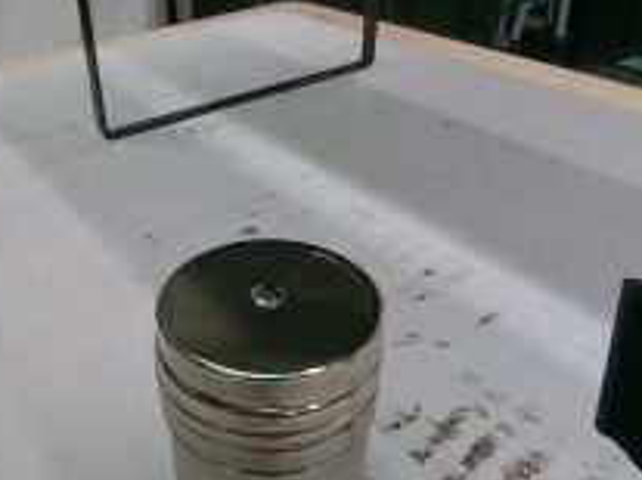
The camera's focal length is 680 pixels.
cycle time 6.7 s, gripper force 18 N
Estimate depth: the point at (572, 20). Use cm. Just the number.
=> 235.6
Which is the far one, the cylinder at (268, 428) or the point at (500, 320)?
=> point at (500, 320)
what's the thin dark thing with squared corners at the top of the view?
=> a thin black frame
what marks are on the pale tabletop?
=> scattered brown scuffs and specks
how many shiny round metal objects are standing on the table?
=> one
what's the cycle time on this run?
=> The cycle time is 6.7 s.
What distance separates the cylinder at (268, 428) from the point at (510, 44), in cm? Just the number.
=> 232.3
